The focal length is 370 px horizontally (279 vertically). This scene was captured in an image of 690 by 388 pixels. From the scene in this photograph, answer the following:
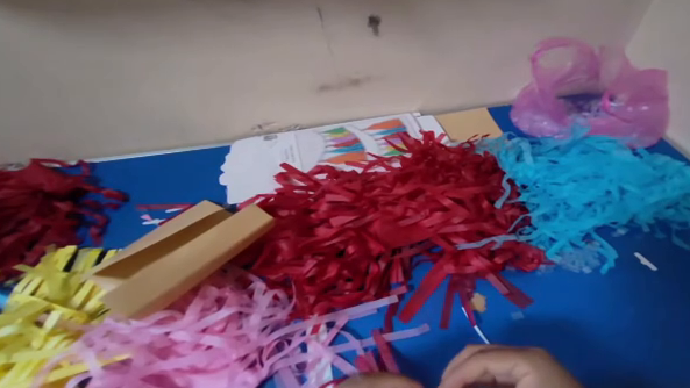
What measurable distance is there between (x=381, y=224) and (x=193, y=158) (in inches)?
14.10

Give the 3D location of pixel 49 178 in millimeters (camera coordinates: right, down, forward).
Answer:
(-404, -32, 630)

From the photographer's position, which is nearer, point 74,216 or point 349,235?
point 349,235

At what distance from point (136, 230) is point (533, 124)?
620 millimetres

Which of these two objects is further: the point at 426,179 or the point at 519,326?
the point at 426,179

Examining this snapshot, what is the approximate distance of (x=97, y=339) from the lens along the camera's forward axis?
0.414 meters

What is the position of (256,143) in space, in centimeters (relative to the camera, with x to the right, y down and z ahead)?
(-13.8, -11.2, 65.4)

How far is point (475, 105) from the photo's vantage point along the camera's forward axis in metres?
0.632

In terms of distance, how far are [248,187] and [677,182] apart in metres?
0.582

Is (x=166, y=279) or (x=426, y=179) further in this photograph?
(x=426, y=179)

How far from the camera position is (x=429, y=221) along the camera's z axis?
1.438ft

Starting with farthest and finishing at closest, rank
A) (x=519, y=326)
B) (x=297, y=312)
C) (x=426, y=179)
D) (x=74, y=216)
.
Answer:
(x=74, y=216)
(x=426, y=179)
(x=297, y=312)
(x=519, y=326)

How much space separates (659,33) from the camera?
45.1 centimetres

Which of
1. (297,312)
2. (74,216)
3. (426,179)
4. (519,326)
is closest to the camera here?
(519,326)

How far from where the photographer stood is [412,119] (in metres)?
0.632

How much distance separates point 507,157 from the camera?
0.486 metres

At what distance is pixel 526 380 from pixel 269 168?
1.607 ft

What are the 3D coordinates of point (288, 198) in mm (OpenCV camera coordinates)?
(-70, 8, 525)

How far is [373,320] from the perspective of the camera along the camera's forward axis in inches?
16.23

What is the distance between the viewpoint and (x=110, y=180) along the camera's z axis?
2.140 ft

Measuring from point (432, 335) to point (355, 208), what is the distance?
20.9cm

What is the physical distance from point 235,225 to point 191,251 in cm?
5.1

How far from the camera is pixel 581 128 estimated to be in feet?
1.472
